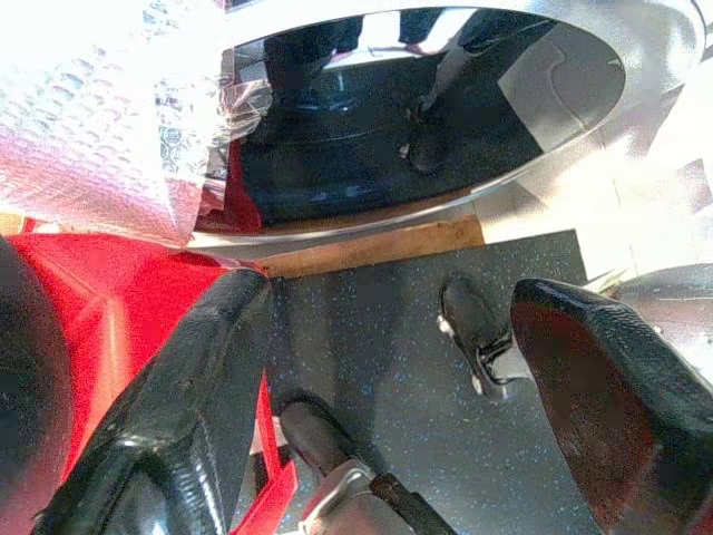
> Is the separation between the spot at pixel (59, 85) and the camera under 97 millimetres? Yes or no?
no
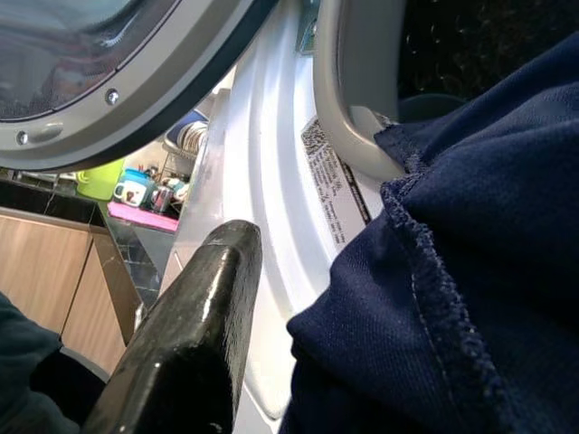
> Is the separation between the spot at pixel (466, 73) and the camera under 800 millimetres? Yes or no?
yes
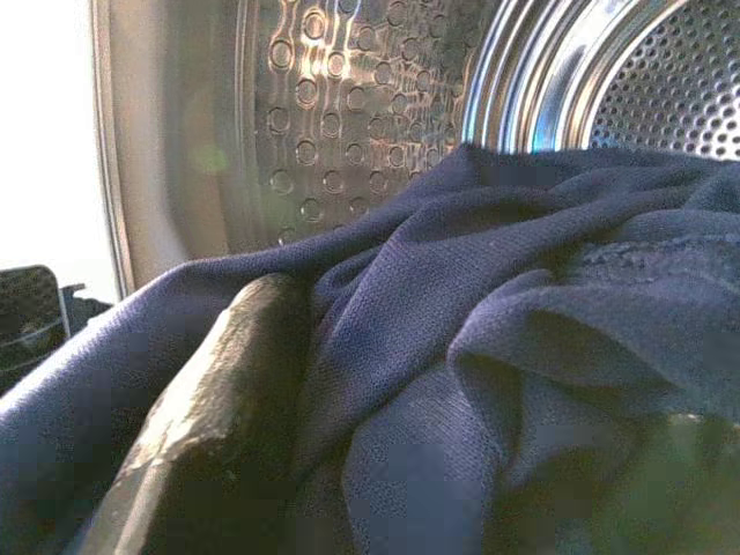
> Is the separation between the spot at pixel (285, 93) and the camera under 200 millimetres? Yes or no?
no
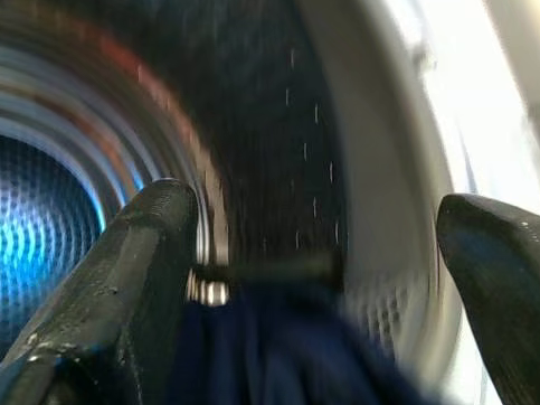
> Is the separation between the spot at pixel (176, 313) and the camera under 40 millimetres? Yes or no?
no
